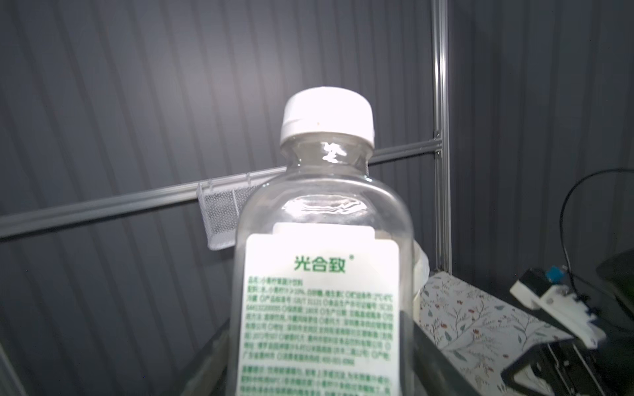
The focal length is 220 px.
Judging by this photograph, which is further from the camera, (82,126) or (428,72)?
(428,72)

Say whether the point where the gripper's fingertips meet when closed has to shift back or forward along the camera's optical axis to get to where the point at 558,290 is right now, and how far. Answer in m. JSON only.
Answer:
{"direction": "forward", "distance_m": 0.198}

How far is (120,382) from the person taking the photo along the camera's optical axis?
516mm

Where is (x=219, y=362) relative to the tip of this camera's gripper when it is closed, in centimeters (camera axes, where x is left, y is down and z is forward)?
(3.1, -0.2, -2.3)

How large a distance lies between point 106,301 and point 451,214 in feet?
3.371

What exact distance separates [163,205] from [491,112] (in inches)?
34.87

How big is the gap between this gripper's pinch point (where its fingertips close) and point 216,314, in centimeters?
60.1

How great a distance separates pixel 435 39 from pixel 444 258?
72.8cm

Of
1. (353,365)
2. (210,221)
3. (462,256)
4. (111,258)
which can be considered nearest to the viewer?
(353,365)

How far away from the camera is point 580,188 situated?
0.503 m

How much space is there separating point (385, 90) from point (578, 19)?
1.303 ft

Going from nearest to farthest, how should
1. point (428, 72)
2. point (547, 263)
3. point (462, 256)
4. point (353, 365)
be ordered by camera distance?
1. point (353, 365)
2. point (547, 263)
3. point (428, 72)
4. point (462, 256)

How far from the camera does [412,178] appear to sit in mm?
780

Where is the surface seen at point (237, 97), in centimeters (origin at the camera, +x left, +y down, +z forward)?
(18.8, -22.2, 52.4)

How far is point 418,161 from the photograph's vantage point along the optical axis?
77.8cm

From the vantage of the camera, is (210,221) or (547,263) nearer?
(210,221)

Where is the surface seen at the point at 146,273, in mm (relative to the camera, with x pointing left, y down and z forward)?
(390, 160, 505)

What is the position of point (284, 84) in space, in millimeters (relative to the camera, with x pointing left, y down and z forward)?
(84, -267, 560)

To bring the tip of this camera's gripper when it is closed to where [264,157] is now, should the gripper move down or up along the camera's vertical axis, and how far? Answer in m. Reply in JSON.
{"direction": "up", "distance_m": 0.149}

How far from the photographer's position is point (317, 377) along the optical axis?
68mm

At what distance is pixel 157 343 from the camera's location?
0.536 meters

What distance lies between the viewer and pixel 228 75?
509 mm

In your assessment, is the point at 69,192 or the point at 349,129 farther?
the point at 69,192

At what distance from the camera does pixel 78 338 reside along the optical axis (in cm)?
47.4

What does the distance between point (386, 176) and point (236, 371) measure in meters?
0.723

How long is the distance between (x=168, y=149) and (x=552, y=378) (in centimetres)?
69.8

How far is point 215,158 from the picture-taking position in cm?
52.7
